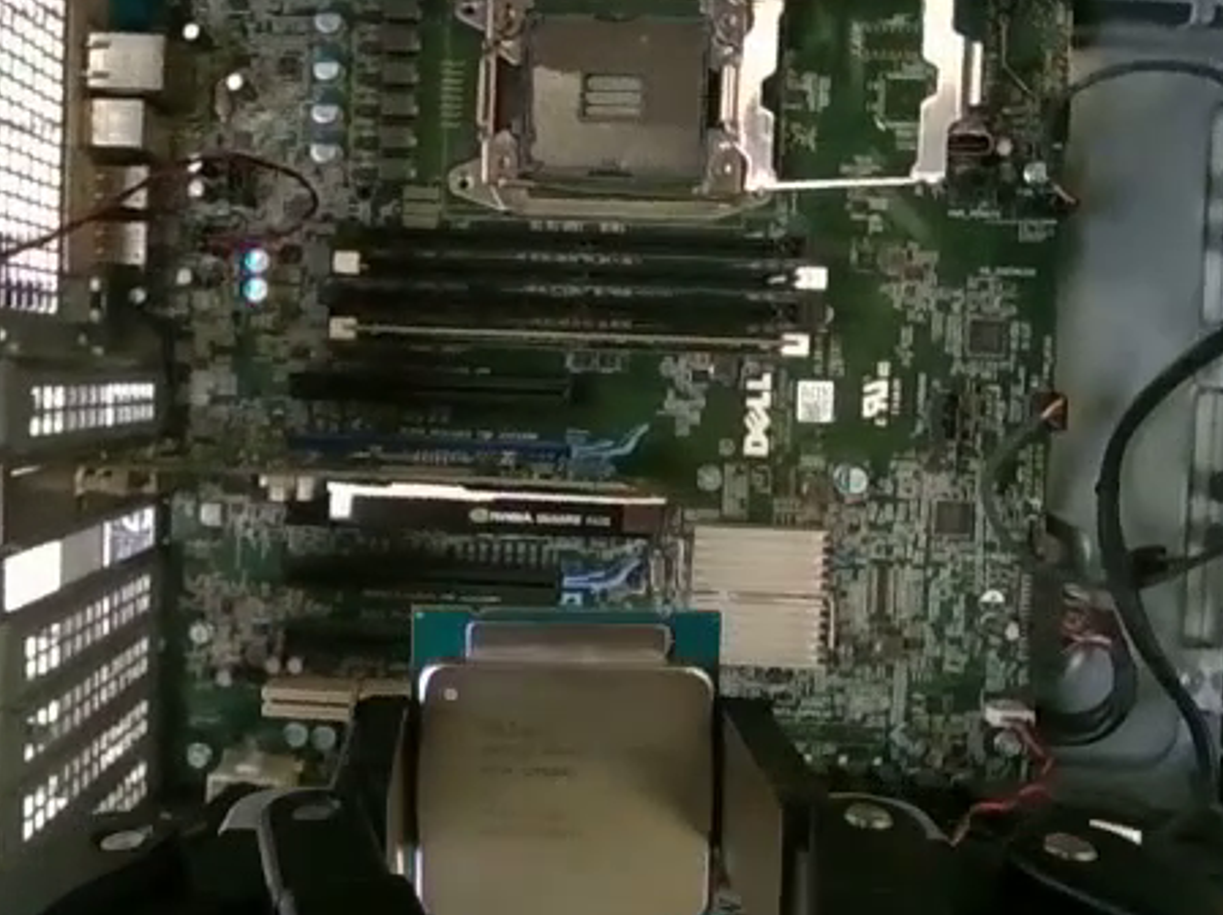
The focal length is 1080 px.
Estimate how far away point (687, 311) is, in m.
0.346
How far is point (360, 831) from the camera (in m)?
0.111
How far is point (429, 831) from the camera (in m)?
0.157
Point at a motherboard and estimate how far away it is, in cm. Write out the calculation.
Pixel: (608, 270)
Edges: (153, 300), (1052, 300)
Size in the image = 1052 - 153 = 899 px
Physical size ~ 29.2 cm
Depth = focal length * physical size / size in the image = 1080 * 29.2 / 899 = 35.1 cm
